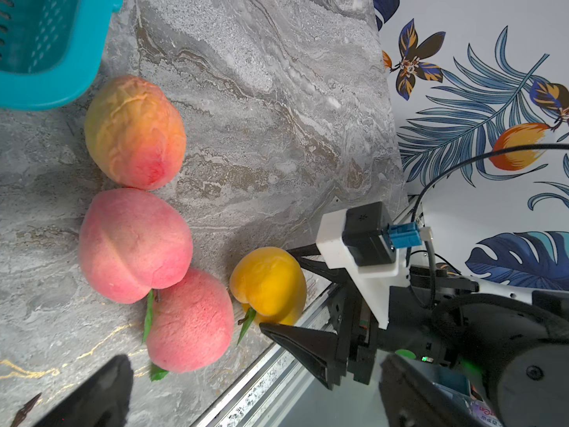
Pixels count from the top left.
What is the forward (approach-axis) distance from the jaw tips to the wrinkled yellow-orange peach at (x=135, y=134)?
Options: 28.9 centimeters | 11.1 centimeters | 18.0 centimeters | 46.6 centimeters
11.1 centimeters
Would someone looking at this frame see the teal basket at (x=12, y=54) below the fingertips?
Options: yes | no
no
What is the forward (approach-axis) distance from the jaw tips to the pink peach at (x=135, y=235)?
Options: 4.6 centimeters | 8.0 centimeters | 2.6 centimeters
8.0 centimeters
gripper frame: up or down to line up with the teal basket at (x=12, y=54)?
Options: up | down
up
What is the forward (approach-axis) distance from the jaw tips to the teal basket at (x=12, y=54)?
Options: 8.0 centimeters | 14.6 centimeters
14.6 centimeters
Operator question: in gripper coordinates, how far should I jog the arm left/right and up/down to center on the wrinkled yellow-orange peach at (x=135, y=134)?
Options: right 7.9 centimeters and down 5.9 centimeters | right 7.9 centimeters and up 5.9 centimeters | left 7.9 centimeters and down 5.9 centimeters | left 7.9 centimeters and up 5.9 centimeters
left 7.9 centimeters and up 5.9 centimeters
